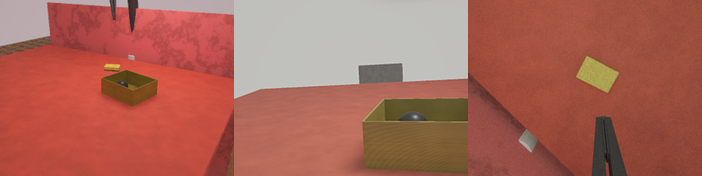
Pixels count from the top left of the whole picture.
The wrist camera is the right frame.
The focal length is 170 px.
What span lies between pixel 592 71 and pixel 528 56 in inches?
6.27

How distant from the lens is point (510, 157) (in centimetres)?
40.6

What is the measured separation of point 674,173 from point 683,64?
0.321 metres

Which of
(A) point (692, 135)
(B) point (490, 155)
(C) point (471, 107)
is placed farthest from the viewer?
(A) point (692, 135)

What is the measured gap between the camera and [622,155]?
1.606ft

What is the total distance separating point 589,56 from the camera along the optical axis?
41.6cm

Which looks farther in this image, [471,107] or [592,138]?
[592,138]

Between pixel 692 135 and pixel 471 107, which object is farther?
pixel 692 135

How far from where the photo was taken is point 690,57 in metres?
0.411

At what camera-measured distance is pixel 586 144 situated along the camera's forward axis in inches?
19.01

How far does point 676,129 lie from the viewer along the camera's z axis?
0.464 m

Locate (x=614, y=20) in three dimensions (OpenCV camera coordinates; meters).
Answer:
(0.068, -0.153, 0.393)

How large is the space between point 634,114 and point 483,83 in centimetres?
39.4

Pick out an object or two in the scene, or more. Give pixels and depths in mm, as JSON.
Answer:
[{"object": "sponge", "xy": [597, 74], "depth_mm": 402}]

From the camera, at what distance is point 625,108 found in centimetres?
45.1

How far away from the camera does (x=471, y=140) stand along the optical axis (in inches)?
13.97

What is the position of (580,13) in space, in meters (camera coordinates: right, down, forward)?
(-0.010, -0.169, 0.391)

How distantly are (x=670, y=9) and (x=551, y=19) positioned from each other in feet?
0.884
